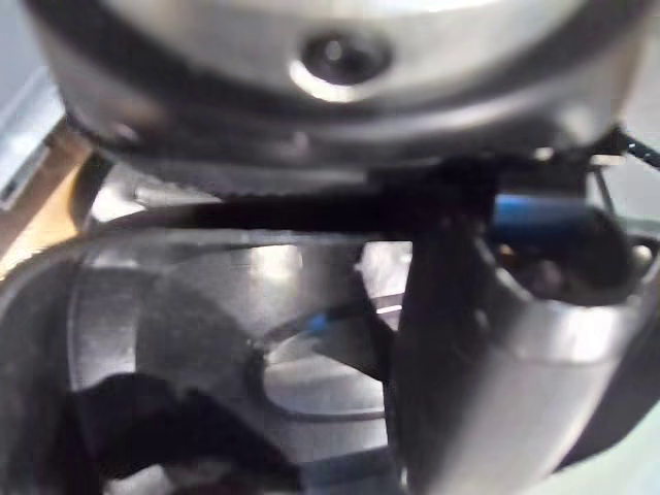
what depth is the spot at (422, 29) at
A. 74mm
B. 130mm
A

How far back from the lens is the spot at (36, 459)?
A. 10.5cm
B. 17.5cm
A

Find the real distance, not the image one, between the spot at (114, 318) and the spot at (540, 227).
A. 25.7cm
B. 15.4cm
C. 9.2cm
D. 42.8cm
B

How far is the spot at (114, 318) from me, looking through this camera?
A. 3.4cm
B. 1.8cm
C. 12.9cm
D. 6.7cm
C

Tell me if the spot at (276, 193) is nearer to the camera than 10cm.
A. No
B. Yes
B

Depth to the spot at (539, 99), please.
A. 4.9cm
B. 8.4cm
B

